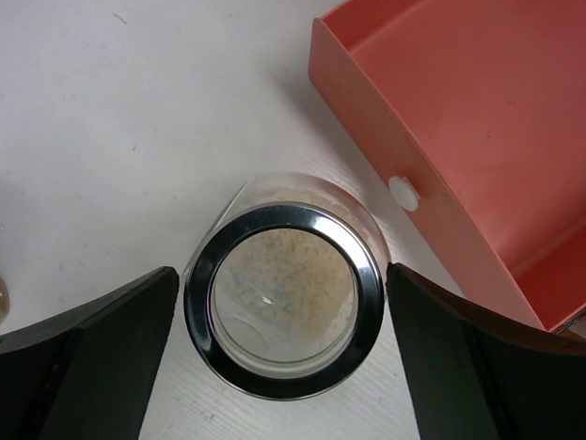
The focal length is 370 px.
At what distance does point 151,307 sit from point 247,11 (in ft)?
0.638

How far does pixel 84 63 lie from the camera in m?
0.228

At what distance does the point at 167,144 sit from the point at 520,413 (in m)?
0.218

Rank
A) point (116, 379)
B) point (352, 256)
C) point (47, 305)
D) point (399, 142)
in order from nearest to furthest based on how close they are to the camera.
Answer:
point (116, 379), point (352, 256), point (399, 142), point (47, 305)

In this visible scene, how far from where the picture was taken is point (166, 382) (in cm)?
22.5

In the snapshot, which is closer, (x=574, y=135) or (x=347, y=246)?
(x=347, y=246)

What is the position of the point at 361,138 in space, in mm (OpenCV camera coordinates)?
(40, -48, 218)

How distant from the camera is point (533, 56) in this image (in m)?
0.234

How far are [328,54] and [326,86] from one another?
0.031 metres

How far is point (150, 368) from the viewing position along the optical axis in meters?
0.121

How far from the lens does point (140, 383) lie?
0.371 ft

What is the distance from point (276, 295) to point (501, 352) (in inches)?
6.71

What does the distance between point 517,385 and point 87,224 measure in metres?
0.233

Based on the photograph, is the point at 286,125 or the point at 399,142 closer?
the point at 399,142

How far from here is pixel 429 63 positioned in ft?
0.761

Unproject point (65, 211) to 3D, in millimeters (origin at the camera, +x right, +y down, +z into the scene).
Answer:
(-139, -5, 226)

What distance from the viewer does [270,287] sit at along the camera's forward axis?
0.748 feet

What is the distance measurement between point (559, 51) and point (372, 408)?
0.838 feet

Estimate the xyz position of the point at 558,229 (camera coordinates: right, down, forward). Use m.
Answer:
(0.168, 0.006, 0.232)

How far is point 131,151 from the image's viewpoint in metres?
0.228

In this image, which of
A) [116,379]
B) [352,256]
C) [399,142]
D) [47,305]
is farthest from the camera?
[47,305]

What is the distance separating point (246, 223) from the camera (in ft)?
0.418

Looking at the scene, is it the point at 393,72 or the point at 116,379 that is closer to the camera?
the point at 116,379
